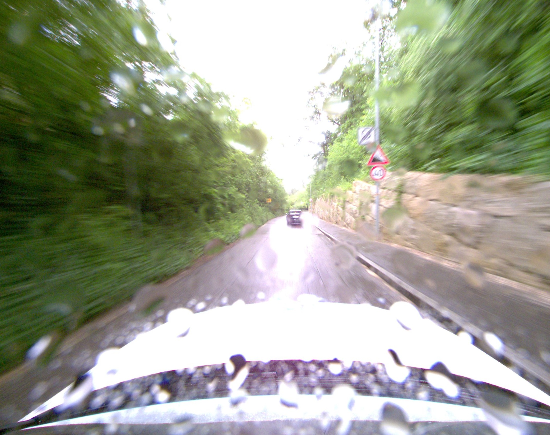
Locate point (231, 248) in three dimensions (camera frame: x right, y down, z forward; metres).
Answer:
(-1.66, 1.18, 9.98)

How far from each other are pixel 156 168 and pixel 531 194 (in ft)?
27.5

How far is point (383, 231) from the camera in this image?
9527 mm

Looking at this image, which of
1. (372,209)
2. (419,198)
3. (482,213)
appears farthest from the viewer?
(372,209)

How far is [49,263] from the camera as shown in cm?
358

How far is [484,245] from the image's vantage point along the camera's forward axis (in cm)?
451

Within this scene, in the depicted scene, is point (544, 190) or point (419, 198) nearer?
point (544, 190)

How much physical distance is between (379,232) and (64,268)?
9350 mm

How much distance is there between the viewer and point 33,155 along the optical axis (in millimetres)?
5160

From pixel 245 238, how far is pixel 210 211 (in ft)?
7.73

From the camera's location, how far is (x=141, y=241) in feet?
18.7

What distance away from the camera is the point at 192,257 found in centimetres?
752

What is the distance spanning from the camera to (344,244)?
31.5 feet

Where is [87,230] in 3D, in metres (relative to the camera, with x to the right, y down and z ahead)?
(-3.27, 0.22, 4.63)

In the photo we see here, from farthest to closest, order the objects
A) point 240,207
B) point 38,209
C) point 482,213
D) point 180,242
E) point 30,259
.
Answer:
point 240,207, point 180,242, point 482,213, point 38,209, point 30,259

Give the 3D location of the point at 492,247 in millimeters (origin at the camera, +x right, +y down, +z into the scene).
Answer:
(3942, 542, 4281)

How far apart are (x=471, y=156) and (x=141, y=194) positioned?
8687 millimetres

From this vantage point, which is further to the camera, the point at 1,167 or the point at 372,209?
the point at 372,209

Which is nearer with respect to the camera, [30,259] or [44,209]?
[30,259]

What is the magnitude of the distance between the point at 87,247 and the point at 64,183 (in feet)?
4.98

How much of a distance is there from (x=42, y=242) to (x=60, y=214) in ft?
3.26

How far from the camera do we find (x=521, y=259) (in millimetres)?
3699

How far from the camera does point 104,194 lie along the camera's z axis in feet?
21.1
